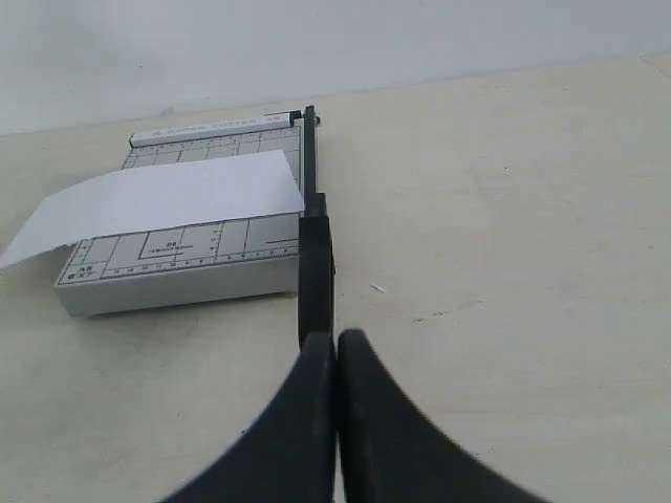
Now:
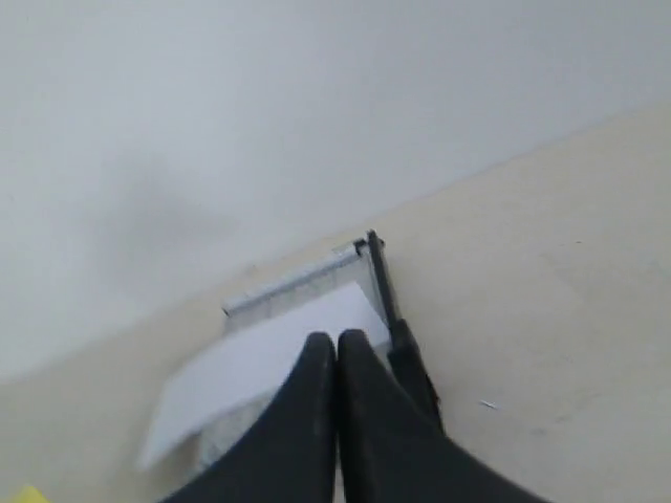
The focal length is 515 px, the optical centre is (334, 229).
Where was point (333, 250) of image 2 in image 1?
[266, 115]
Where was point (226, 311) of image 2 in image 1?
[133, 145]
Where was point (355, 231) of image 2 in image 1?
[294, 103]
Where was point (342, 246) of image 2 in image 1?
[276, 113]
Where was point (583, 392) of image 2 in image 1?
[467, 296]
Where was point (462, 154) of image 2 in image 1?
[422, 54]
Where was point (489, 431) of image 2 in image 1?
[372, 311]
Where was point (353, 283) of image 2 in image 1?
[279, 150]
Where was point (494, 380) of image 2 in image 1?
[389, 269]
